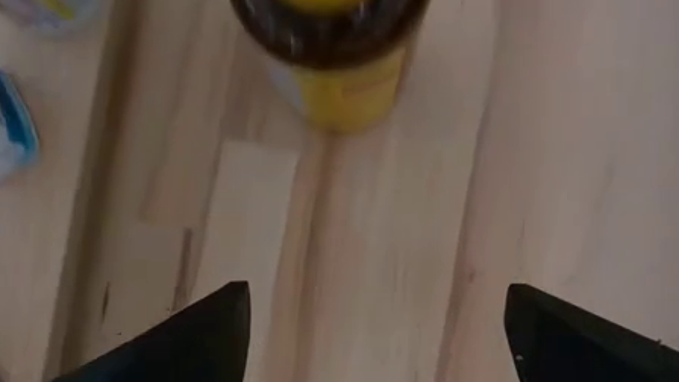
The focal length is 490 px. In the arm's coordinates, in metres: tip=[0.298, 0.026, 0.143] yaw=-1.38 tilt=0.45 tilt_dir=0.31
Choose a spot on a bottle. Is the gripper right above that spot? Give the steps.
Bottle: pixel (332, 23)
Spot straight below the gripper: (381, 289)
Error right in the picture ≈ -0.015 m
Error up in the picture ≈ 0.084 m
Picture right, in the arm's axes = (cos(yaw), sin(yaw)) = (cos(-1.38), sin(-1.38)) = (0.190, -0.982)
Picture up, in the arm's axes = (-sin(yaw), cos(yaw)) = (0.982, 0.190)
Move = error right × picture right + error up × picture up = -0.015 × (0.190, -0.982) + 0.084 × (0.982, 0.190) = (0.080, 0.031) m
New position = tip + move = (0.298, 0.026) + (0.080, 0.031) = (0.378, 0.057) m
Distance to move = √(0.080² + 0.031²) = 0.086 m
Lined up (within 0.02 m)? 0.086 ≥ 0.02, so no
